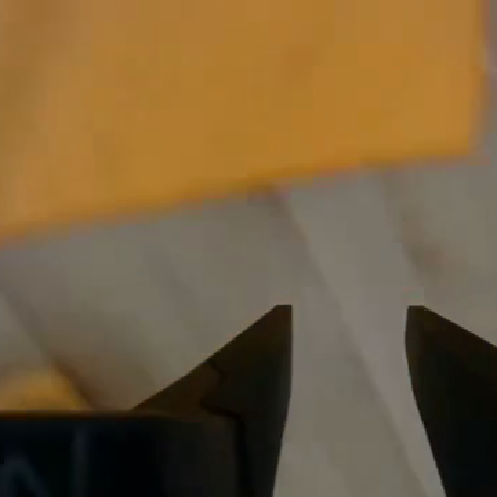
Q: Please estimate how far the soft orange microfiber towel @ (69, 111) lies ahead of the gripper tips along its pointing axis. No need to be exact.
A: 10 centimetres
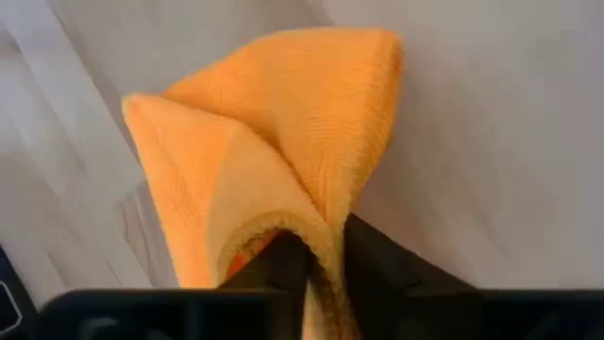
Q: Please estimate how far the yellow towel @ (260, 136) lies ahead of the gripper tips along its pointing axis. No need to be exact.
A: 3 centimetres
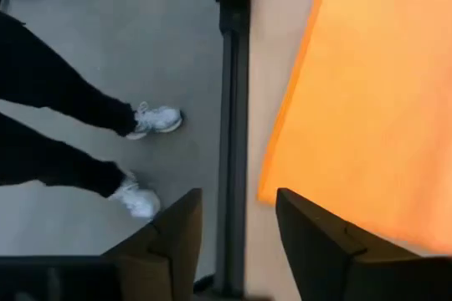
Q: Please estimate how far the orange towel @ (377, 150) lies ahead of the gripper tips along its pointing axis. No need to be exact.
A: 6 centimetres
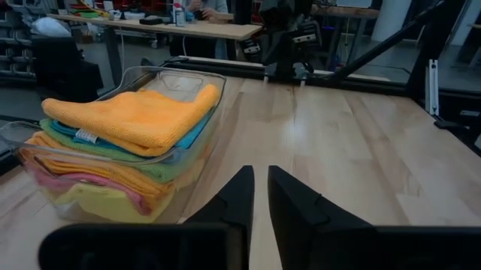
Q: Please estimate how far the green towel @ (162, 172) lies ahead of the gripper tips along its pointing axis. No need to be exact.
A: 10 centimetres
